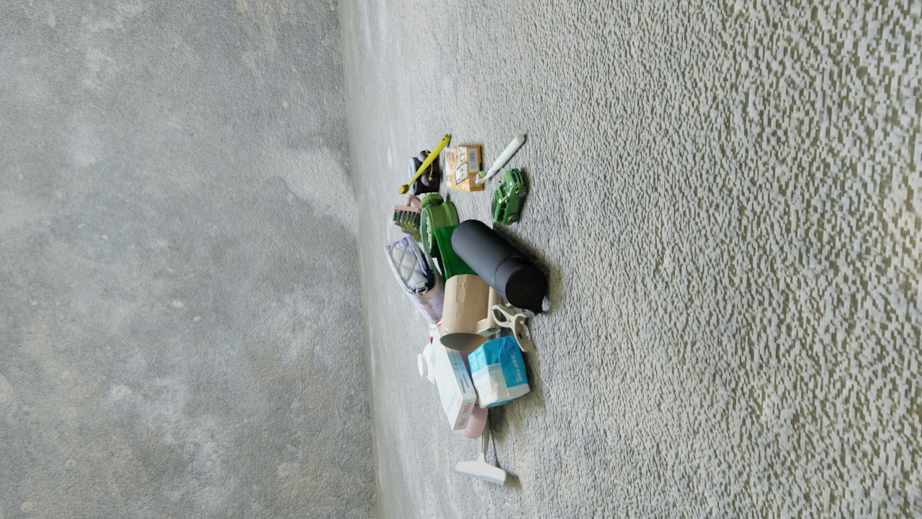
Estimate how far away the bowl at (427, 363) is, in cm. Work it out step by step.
Edges: (430, 342), (431, 382)
Actual size across the view: about 9.0 cm
Size in pixels = sqrt((431 - 430)^2 + (382 - 342)^2) = 40 px
Focal length: about 660 px
Distance = focal length * actual size / size in pixels = 660 * 9.0 / 40 = 148.5 cm
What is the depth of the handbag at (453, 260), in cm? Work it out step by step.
Edges: (439, 228), (458, 275)
Actual size across the view: about 9.2 cm
Size in pixels = sqrt((458 - 439)^2 + (275 - 228)^2) = 51 px
Distance = focal length * actual size / size in pixels = 660 * 9.2 / 51 = 119.1 cm
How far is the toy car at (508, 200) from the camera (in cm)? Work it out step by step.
Edges: (517, 168), (499, 223)
Actual size across the view: about 8.1 cm
Size in pixels = sqrt((517 - 499)^2 + (223 - 168)^2) = 58 px
Distance = focal length * actual size / size in pixels = 660 * 8.1 / 58 = 92.2 cm
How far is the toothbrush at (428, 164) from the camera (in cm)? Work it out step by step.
Edges: (450, 135), (400, 193)
Actual size across the view: about 15.5 cm
Size in pixels = sqrt((450 - 400)^2 + (193 - 135)^2) = 77 px
Distance = focal length * actual size / size in pixels = 660 * 15.5 / 77 = 132.9 cm
